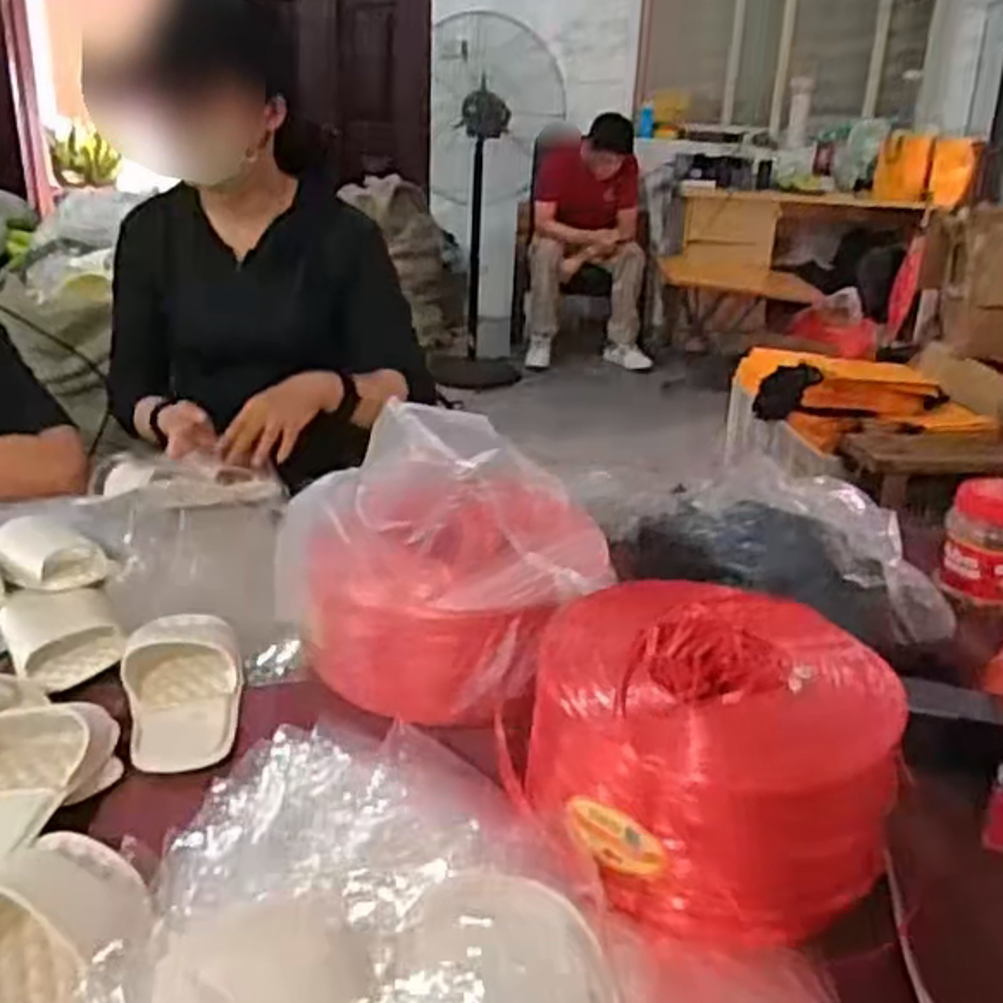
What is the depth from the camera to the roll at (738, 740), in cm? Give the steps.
Edges: (525, 762), (899, 762)
Physical span parallel to the image plane ≈ 28.3 cm
Span in the image = 899 − 525 = 374 px
Focal length ≈ 1000 px
Distance from the camera = focal length × physical span ÷ span in the image = 1000 × 28.3 ÷ 374 = 75.7 cm
